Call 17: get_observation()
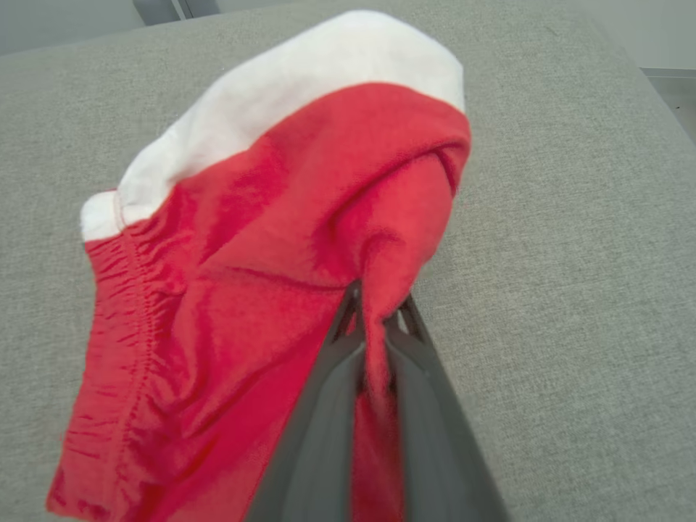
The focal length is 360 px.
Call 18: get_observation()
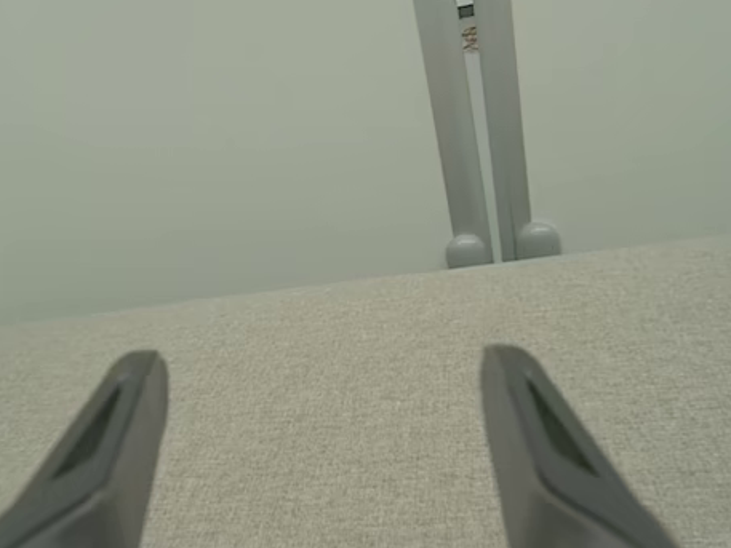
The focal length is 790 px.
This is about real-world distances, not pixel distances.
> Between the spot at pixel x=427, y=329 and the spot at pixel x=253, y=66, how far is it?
roughly 41.4 centimeters
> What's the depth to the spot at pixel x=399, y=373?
roughly 37.4 centimeters
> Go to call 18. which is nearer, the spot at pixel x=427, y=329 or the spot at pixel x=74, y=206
the spot at pixel x=427, y=329
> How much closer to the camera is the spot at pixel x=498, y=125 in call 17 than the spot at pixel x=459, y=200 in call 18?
55.3 centimeters
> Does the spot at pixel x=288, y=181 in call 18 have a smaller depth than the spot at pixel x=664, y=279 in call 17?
nope
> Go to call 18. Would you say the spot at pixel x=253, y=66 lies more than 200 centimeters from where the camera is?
nope
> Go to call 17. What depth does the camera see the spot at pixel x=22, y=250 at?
roughly 18.5 centimeters
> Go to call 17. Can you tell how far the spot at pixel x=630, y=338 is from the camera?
roughly 17.5 centimeters
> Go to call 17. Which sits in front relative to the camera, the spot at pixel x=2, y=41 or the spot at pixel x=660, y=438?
the spot at pixel x=660, y=438
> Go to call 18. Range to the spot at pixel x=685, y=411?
roughly 31.5 centimeters
